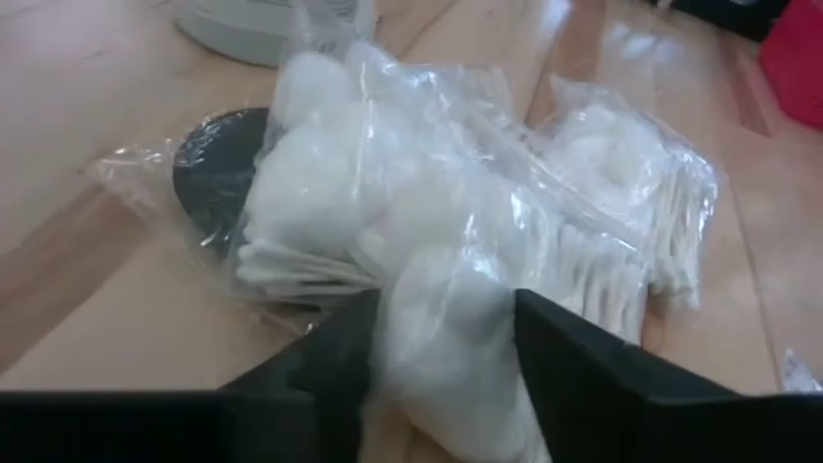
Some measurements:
1. left/right + up/down from the gripper axis to the red basket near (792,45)
Answer in millimeters.
302mm right and 86mm up.
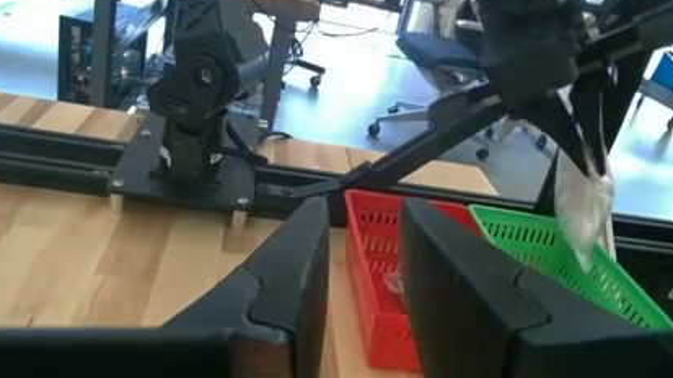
2. left/right + up/down from the gripper axis to the red basket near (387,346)
Answer in millimeters.
31mm right and 194mm down.
